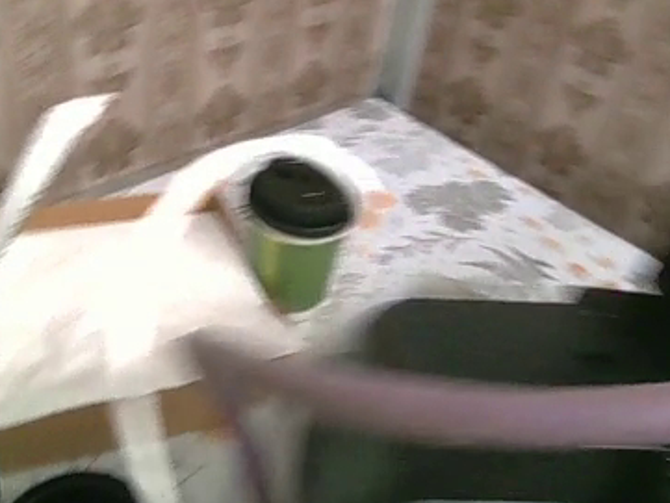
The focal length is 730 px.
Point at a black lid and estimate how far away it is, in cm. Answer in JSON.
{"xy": [297, 201], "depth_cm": 53.9}
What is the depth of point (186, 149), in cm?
81.5
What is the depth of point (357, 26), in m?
0.930
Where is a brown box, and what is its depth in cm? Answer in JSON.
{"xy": [78, 433], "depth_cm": 45.3}
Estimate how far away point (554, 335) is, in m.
0.148
